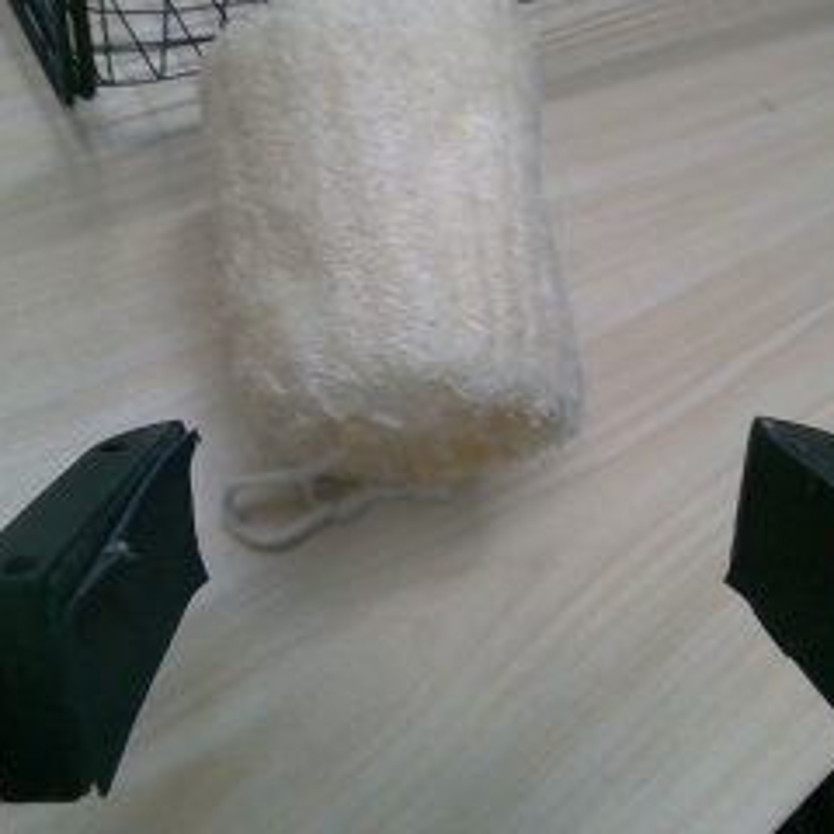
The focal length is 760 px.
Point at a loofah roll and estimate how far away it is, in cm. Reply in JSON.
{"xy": [387, 244], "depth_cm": 11.4}
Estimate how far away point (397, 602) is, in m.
0.151
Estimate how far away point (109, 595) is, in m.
0.073
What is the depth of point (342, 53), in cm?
12.2
